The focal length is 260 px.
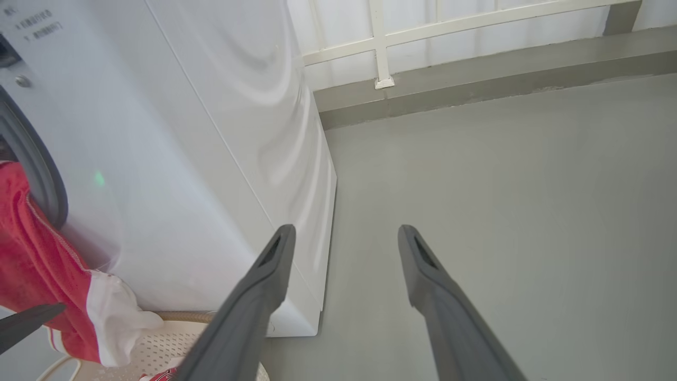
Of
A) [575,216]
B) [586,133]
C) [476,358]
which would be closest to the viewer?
[476,358]

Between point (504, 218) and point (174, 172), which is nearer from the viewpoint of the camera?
point (174, 172)

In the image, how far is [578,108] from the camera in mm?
771

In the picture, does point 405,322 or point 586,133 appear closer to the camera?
point 405,322

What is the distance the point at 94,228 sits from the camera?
28.9cm

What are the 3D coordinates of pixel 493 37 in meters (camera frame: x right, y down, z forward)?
(0.623, -0.704, 1.008)

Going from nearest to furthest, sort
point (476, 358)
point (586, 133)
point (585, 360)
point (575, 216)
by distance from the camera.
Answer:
point (476, 358) → point (585, 360) → point (575, 216) → point (586, 133)

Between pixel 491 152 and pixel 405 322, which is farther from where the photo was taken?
pixel 491 152

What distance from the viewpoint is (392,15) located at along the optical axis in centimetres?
94.4

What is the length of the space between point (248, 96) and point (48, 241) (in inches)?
10.92

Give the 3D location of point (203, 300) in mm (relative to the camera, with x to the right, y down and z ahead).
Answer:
(-184, 120, 355)

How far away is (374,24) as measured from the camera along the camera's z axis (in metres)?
0.908

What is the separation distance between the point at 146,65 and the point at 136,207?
0.416ft

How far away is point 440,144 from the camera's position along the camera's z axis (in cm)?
80.0

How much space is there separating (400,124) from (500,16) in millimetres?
512

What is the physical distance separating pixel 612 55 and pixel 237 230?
51.27 inches

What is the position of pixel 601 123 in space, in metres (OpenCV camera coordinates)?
(0.741, -0.252, 0.693)

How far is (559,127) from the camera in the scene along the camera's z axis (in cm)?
72.2

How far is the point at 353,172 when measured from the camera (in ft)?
2.608

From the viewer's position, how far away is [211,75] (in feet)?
0.760

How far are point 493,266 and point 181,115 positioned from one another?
521 millimetres

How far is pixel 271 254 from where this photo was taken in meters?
0.092

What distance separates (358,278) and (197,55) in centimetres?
43.7
